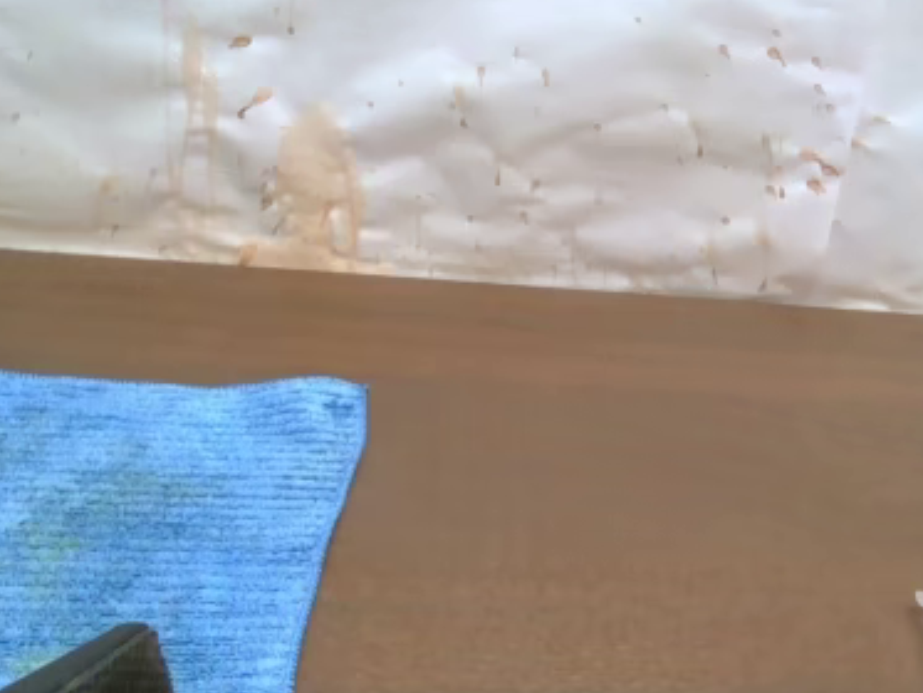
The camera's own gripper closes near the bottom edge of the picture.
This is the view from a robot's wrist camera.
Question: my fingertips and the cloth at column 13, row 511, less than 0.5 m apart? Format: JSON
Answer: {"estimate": true}

